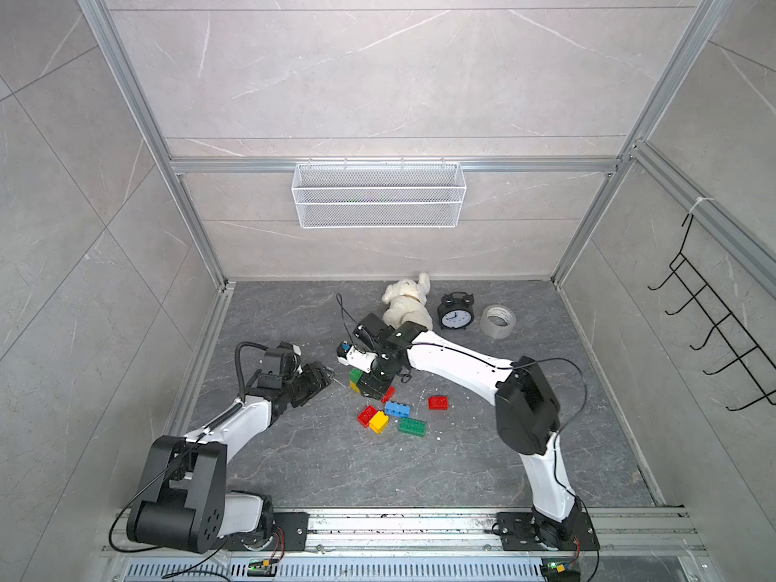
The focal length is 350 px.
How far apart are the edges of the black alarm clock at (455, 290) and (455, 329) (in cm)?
13.0
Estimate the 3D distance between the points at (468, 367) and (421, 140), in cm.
62.2
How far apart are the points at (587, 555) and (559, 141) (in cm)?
95.3
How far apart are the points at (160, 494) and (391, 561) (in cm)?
50.7
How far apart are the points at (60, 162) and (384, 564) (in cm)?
98.2
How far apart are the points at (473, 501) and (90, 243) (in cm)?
97.7
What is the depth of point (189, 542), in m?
0.417
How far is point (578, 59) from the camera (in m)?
0.769
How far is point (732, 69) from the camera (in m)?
0.670
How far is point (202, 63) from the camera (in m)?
0.771
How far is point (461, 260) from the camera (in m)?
1.200
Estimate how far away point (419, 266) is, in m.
1.226
